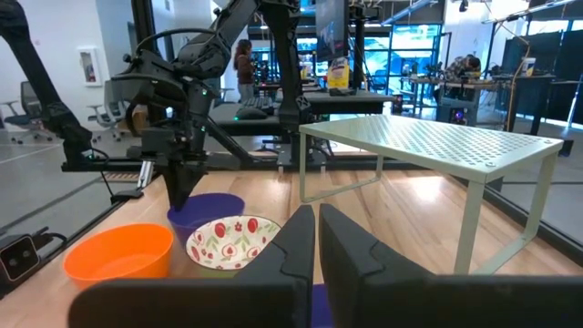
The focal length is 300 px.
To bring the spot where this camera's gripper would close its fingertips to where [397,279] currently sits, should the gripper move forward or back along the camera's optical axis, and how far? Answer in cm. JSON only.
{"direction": "back", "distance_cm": 5.2}

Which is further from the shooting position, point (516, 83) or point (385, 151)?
point (516, 83)

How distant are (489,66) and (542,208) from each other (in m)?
4.253

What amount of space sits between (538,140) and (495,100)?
14.611 ft

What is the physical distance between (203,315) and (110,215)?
59.6 cm

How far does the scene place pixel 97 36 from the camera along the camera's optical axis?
3732 millimetres

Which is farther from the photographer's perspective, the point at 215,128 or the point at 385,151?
the point at 215,128

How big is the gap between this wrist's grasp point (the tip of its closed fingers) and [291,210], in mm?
440

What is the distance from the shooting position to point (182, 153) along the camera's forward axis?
1.487 ft

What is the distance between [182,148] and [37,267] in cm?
24.3

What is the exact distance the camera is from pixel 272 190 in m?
0.631

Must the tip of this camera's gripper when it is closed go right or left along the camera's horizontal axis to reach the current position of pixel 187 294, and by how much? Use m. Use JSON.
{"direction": "left", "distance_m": 0.023}

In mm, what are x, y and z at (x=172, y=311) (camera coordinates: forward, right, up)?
(35, -14, -17)

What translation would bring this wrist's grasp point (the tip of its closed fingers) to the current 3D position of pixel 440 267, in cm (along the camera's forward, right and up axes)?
(27.6, 18.7, -11.4)

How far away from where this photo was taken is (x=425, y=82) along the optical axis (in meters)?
3.813

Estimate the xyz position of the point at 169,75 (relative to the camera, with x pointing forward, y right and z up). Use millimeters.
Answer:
(436, -177, 135)

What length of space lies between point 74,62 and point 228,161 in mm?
4441

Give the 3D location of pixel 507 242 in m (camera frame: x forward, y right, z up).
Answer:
(0.442, 0.330, -0.116)

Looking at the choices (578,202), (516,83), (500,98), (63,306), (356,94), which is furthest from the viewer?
(500,98)

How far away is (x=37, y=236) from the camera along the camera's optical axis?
398mm

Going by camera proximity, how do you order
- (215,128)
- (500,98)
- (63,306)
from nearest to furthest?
(63,306) → (215,128) → (500,98)

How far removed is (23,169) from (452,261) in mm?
4260

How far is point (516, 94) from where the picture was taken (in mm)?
3534

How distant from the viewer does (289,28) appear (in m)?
0.621

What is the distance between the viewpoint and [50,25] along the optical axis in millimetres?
3579

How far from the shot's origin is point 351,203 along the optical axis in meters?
0.568

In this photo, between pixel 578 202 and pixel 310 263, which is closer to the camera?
pixel 310 263
